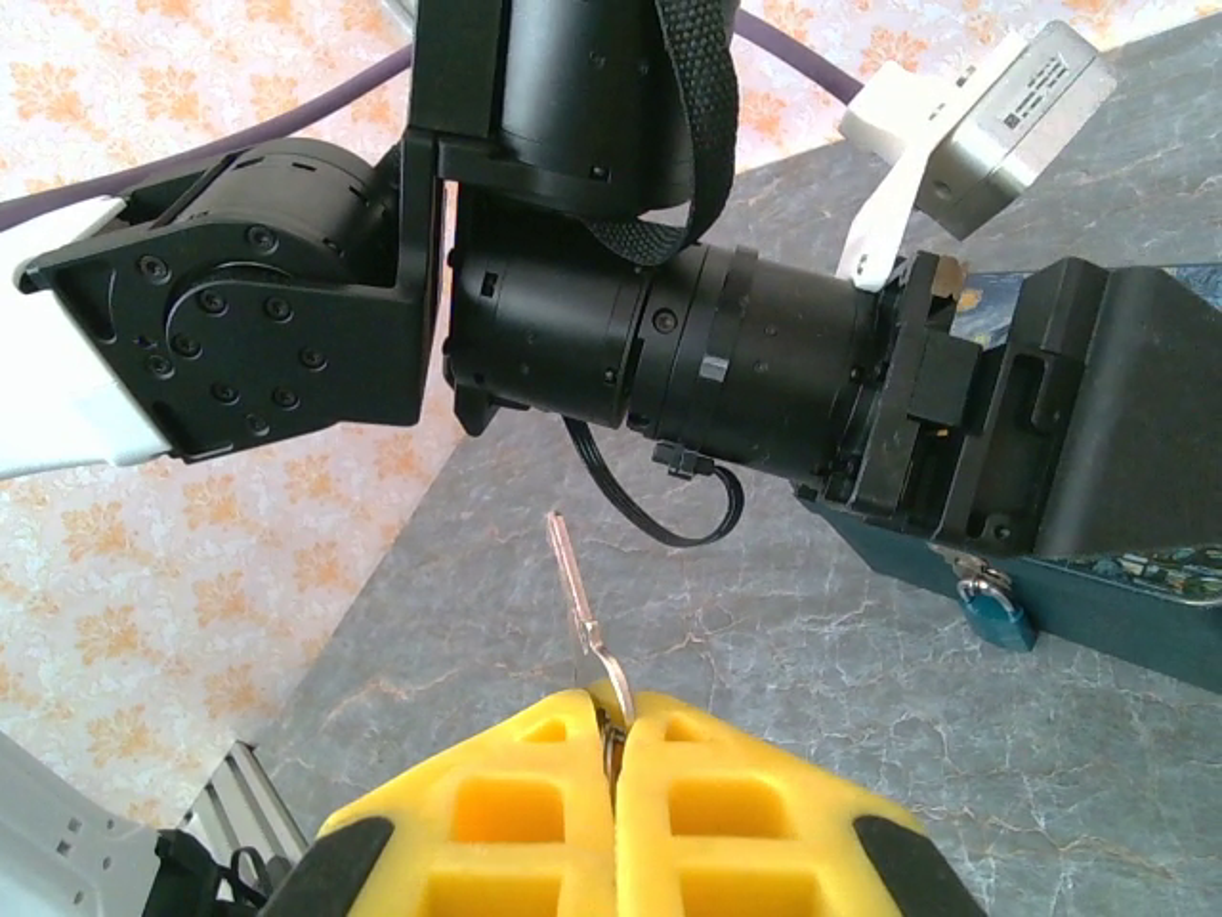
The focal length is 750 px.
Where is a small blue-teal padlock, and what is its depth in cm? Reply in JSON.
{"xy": [999, 621], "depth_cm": 28.9}
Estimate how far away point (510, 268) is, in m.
0.18
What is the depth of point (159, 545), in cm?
68.6
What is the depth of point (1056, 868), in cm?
25.1
